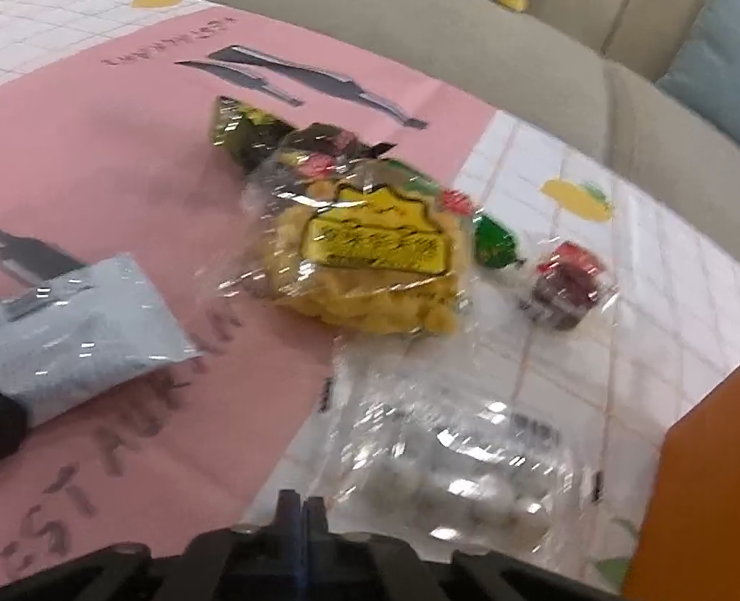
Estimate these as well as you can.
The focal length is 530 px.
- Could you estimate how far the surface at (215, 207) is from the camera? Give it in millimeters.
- 248 millimeters
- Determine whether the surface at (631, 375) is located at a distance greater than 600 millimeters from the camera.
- Nope
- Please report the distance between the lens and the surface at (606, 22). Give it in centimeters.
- 92.8 centimeters
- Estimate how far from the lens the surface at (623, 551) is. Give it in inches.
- 7.3 inches
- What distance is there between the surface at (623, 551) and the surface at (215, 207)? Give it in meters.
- 0.235 meters
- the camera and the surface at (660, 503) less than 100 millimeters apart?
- Nope
